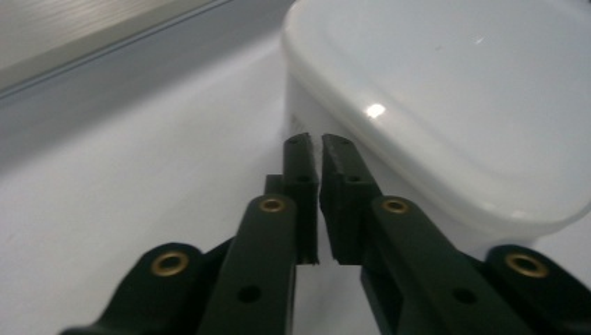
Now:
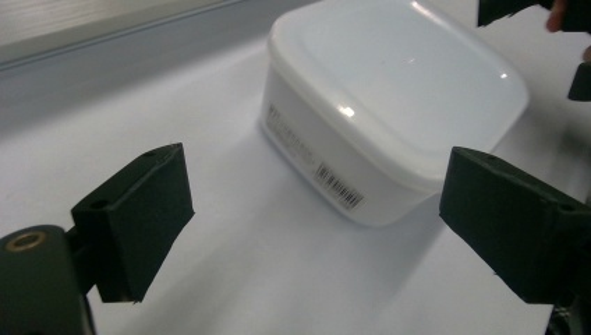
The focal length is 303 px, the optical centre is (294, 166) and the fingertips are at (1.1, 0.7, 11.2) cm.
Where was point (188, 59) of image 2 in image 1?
[200, 62]
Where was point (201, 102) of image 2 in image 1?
[216, 112]
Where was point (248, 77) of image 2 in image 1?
[267, 77]
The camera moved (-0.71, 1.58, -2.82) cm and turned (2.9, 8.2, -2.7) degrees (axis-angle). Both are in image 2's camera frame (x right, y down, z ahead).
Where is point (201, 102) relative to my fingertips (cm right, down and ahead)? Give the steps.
In image 1: (216, 112)
Lens distortion: small
Without the rotation = (216, 112) rotated by (-2.9, -8.2, 2.7) degrees = (171, 121)
Shift in x = 171 - 201 = -30 px
Pixels from centre = 171 - 294 = -123 px
Depth = (focal length * move right - pixels from centre * move ahead) / shift = (303 * (-0.71) - (-123) * (-2.82)) / (-30) = (-215.13 - 346.86) / (-30) = -561.99 / (-30) = 18.7 cm
Right of the camera = (x - centre x) * depth / focal length = (201 - 294) * 18.7 / 303 = -5.7 cm
Down from the camera = (y - centre y) * depth / focal length = (102 - 166) * 18.7 / 303 = -3.9 cm
From the fingertips = (right, down, depth) - fingertips = (-5.7, -3.9, 18.7) - (1.1, 0.7, 11.2) = (-6.8, -4.6, 7.5) cm
Between the fingers? no
